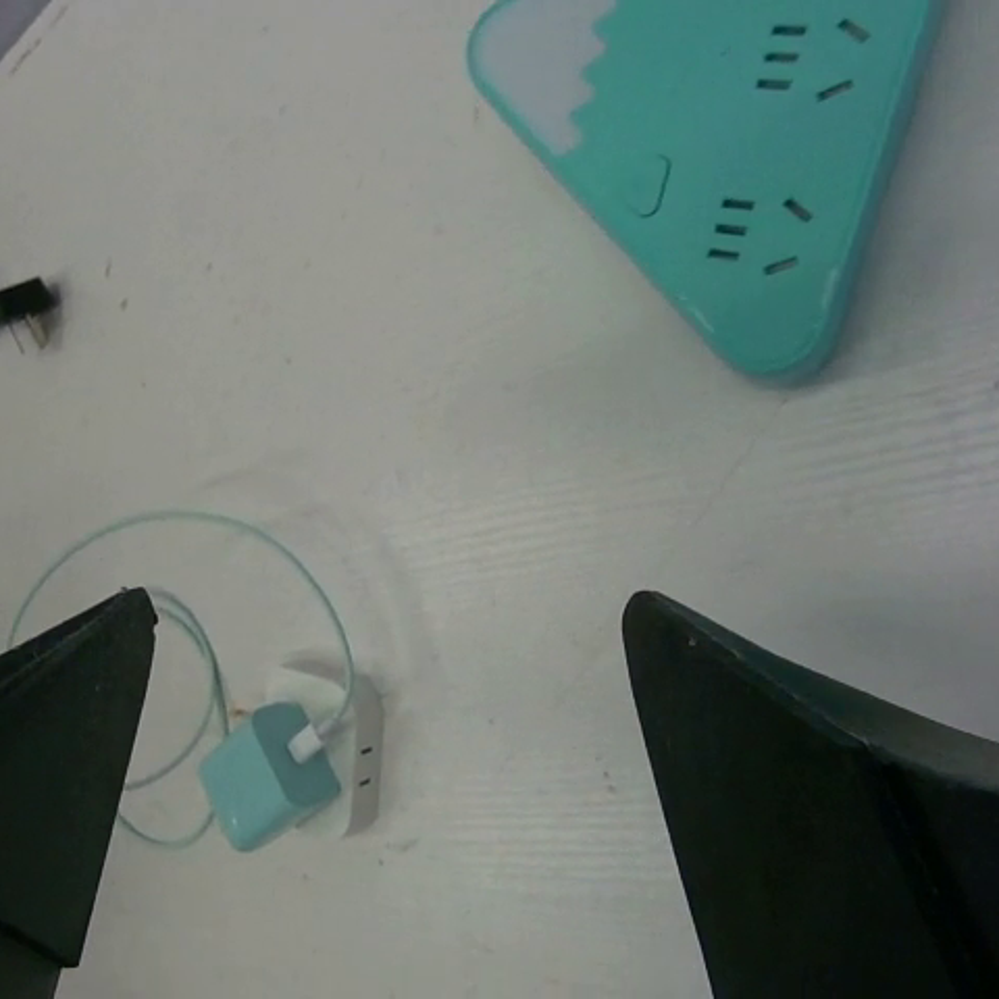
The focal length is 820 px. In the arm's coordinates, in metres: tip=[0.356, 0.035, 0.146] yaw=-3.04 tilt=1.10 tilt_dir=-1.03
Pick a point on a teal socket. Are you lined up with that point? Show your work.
Teal socket: pixel (712, 167)
Spot straight below the gripper: (668, 591)
Error right in the image ≈ 0.031 m
Error up in the image ≈ 0.108 m
Image right, in the arm's axes = (cos(yaw), sin(yaw)) = (cos(-3.04), sin(-3.04)) = (-0.995, -0.101)
Image up, in the arm's axes = (-sin(yaw), cos(yaw)) = (0.101, -0.995)
Move = error right × image right + error up × image up = 0.031 × (-0.995, -0.101) + 0.108 × (0.101, -0.995) = (-0.020, -0.111) m
Target = tip + move = (0.356, 0.035) + (-0.020, -0.111) = (0.336, -0.076) m
Distance to move = √((-0.020)² + (-0.111)²) = 0.113 m
Lined up (within 0.02 m)? 0.113 ≥ 0.02, so no
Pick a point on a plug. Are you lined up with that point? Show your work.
Plug: pixel (279, 775)
Spot straight below the gripper: (668, 591)
Error right in the image ≈ -0.131 m
Error up in the image ≈ -0.069 m
Image right, in the arm's axes = (cos(yaw), sin(yaw)) = (cos(-3.04), sin(-3.04)) = (-0.995, -0.101)
Image up, in the arm's axes = (-sin(yaw), cos(yaw)) = (0.101, -0.995)
Move = error right × image right + error up × image up = -0.131 × (-0.995, -0.101) + (-0.069) × (0.101, -0.995) = (0.123, 0.082) m
Target = tip + move = (0.356, 0.035) + (0.123, 0.082) = (0.479, 0.117) m
Distance to move = √(0.123² + 0.082²) = 0.148 m
Lined up (within 0.02 m)? 0.148 ≥ 0.02, so no
